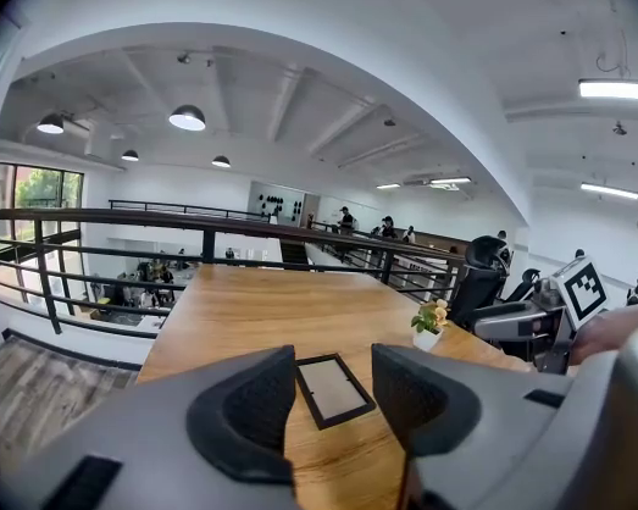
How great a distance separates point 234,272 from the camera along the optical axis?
81.2cm

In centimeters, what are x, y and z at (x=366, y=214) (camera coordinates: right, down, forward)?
(150.9, -131.6, 568.0)

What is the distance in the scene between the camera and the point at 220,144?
4.476 meters

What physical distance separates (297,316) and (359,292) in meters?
0.401

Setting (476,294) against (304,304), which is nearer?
(304,304)

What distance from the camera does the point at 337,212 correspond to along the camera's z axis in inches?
226.19

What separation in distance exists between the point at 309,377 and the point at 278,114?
16.094ft

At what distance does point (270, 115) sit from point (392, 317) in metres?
4.922

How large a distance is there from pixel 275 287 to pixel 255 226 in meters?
0.418

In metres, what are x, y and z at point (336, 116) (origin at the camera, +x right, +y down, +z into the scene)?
(0.327, -3.011, 3.443)

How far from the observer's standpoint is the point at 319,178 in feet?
18.597

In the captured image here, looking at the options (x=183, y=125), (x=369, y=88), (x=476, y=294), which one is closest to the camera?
(x=476, y=294)

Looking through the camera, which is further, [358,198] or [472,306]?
[358,198]

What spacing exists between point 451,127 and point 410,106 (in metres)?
0.538

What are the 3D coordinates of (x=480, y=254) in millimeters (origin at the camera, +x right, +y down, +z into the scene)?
(803, -5, 731)

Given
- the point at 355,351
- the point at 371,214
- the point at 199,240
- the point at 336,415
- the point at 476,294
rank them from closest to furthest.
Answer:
the point at 336,415
the point at 355,351
the point at 476,294
the point at 199,240
the point at 371,214

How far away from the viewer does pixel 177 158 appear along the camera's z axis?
4211 millimetres

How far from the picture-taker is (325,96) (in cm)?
289.3

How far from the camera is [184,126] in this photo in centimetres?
189.9

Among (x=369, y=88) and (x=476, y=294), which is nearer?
(x=476, y=294)

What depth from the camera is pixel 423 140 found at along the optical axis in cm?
329.6

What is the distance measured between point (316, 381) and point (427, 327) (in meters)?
0.335

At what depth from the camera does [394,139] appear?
12.227 ft
